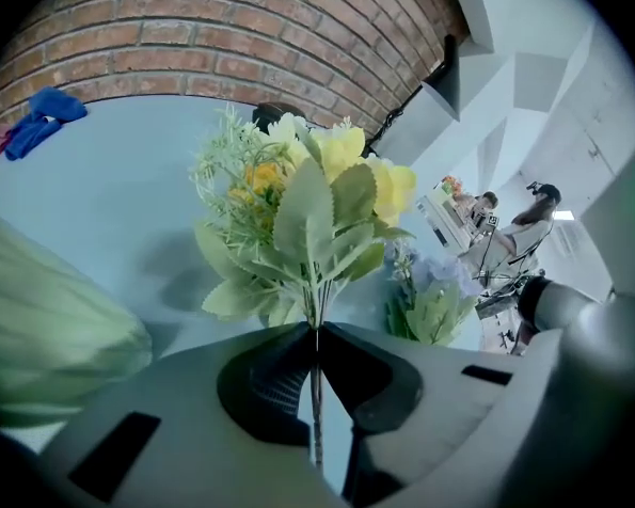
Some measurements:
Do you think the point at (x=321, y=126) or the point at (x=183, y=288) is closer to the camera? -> the point at (x=183, y=288)
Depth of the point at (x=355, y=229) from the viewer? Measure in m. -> 0.099 m
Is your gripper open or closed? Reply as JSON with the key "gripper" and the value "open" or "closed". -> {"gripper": "closed"}
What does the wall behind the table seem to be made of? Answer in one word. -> Brick
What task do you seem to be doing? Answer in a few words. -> Picking up or arranging flowers
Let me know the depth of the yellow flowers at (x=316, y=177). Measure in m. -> 0.081 m
